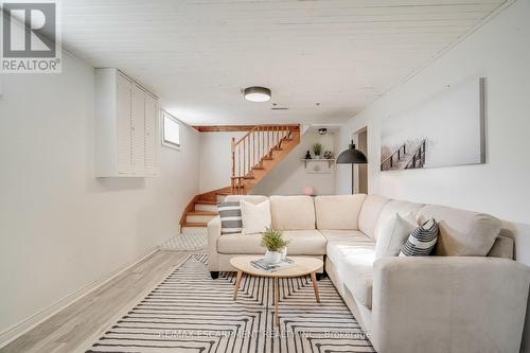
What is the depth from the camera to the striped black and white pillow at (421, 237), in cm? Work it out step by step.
Edges: (433, 218), (412, 256)
Physical size across the line of sight ≈ 30.0 cm
Size in pixels = √((433 − 412)² + (256 − 218)²) = 43 px
Focal length ≈ 280 px
Distance = focal length × physical size ÷ size in pixels = 280 × 30.0 ÷ 43 = 195.3 cm
